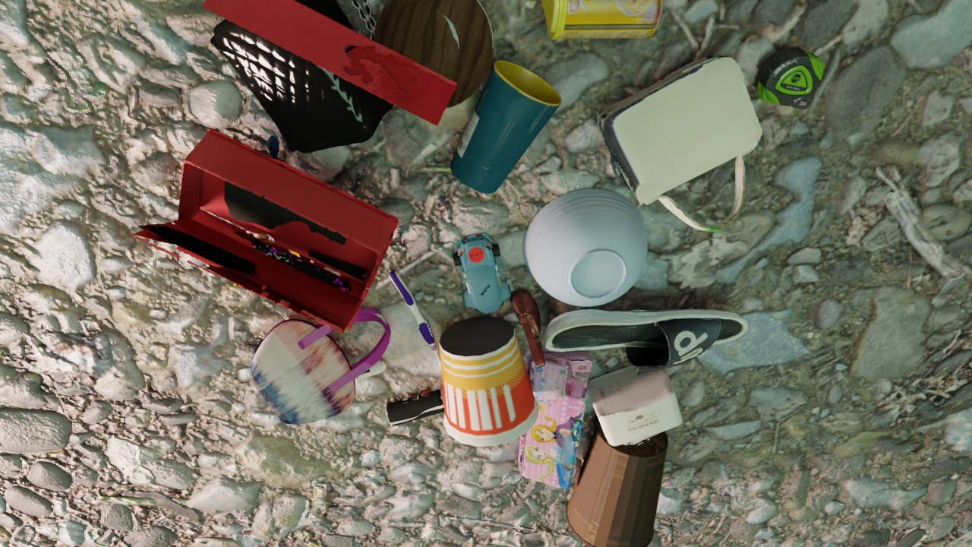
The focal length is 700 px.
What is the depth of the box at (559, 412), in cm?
97.0
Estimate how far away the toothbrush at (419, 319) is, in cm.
88.7
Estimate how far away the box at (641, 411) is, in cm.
94.8
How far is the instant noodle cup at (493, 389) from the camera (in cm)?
87.9
